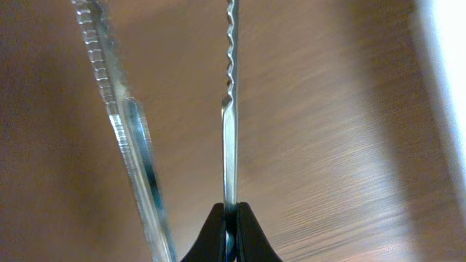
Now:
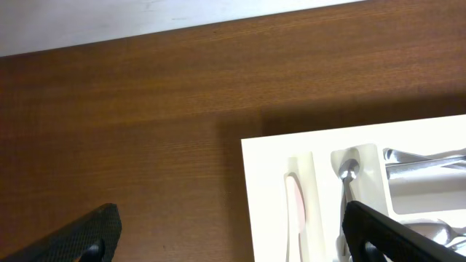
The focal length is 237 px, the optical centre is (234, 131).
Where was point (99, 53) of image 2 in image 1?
out of view
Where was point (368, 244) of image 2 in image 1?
on the gripper
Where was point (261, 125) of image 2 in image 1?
out of view
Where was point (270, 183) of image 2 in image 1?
[445, 47]
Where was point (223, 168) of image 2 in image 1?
[354, 44]
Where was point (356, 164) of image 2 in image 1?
out of view
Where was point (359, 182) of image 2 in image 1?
out of view
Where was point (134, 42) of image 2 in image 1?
out of view
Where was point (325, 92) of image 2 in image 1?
out of view
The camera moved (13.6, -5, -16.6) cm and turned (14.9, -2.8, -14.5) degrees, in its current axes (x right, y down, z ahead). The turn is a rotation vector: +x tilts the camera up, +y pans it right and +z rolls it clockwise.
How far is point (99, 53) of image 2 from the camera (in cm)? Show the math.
Same point in image 1: out of view, so can't triangulate
Depth ~ 41.2 cm
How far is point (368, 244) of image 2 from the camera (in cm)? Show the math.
Same point in image 1: it moves with the camera, so can't triangulate
Depth ~ 8.1 cm
